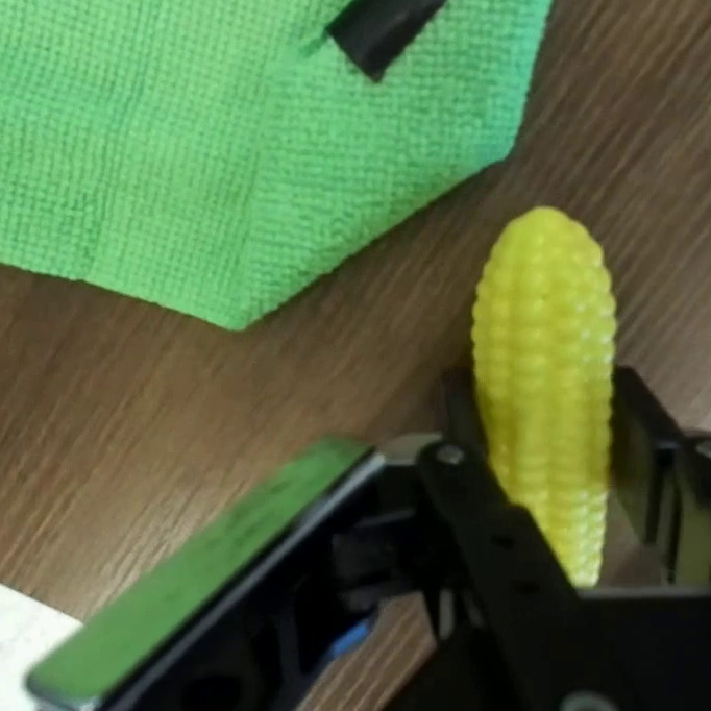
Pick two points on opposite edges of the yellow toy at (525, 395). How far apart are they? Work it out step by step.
True span: about 2.7 cm
Opposite edges: (477, 393), (611, 399)
Apparent span = sqrt((611 - 477)^2 + (399 - 393)^2) = 134 px
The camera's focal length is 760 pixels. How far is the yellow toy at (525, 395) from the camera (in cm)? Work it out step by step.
Depth = focal length * true span / apparent span = 760 * 2.7 / 134 = 15.3 cm
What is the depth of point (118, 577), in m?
0.19
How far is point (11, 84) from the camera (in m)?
0.15
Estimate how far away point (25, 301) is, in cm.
16.8
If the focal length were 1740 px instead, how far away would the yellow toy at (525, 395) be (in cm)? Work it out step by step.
Depth = focal length * true span / apparent span = 1740 * 2.7 / 134 = 35.1 cm
